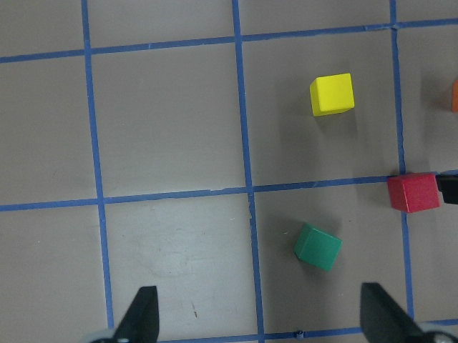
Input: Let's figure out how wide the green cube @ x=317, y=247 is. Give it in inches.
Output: 2.2 inches.
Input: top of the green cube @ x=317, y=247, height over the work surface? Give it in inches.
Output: 2.0 inches.
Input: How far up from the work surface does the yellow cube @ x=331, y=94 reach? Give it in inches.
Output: 1.9 inches.
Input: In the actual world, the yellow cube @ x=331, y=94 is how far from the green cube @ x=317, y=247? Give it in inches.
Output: 8.6 inches.
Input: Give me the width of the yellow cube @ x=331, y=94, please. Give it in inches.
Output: 2.3 inches.
